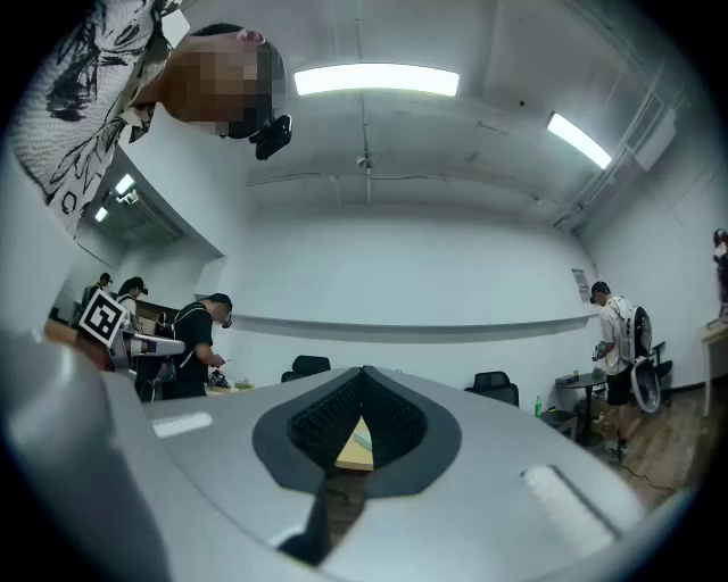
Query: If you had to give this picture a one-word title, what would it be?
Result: Workshop
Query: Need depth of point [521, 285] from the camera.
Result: 5.2 feet
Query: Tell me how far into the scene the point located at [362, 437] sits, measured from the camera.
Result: 2.3 feet
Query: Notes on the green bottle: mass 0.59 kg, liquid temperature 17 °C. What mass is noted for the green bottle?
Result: The green bottle's noted mass is 0.59 kg.
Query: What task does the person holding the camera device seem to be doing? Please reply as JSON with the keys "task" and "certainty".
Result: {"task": "using a hand-held gripper near a pale yellow object", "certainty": "low"}
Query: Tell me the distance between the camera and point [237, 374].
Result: 4.9 feet
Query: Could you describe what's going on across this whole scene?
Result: A wide fisheye view looks past a grey gripper with dark jaws into a white-walled room with bright ceiling lights. A person in a patterned shirt leans in at the upper left with a device on their head, while several other people stand around the room, some wearing backpacks. Black chairs, small tables and a wooden-looking floor fill the rest of the space.
